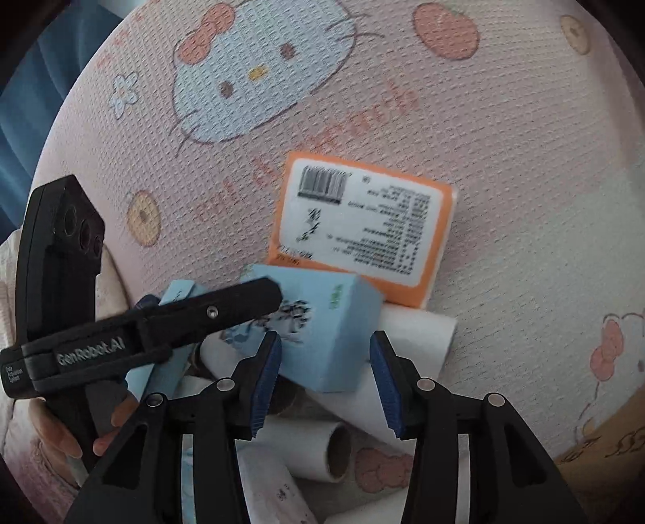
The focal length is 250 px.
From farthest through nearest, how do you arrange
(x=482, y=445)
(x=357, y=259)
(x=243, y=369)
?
(x=357, y=259) > (x=243, y=369) > (x=482, y=445)

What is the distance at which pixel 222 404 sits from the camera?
0.06m

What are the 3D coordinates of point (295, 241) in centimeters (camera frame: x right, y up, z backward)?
(-1.8, 2.1, -16.1)

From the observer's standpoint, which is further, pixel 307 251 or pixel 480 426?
pixel 307 251

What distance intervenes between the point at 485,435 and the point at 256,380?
0.261ft

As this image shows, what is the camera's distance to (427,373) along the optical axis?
117 millimetres

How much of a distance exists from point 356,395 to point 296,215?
0.381 ft

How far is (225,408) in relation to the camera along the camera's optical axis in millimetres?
65

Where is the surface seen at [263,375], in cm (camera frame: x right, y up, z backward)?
(-2.2, -3.7, -8.3)

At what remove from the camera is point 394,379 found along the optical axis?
80 mm

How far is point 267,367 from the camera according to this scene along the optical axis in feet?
0.29

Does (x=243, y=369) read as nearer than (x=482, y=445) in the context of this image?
No

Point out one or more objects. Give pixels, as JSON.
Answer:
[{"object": "blue tissue pack", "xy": [327, 335]}, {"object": "orange tissue pack", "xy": [363, 226]}]

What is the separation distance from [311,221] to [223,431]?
128mm

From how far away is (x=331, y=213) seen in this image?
150mm

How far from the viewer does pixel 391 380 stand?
8.1cm

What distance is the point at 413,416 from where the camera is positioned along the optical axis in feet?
0.21
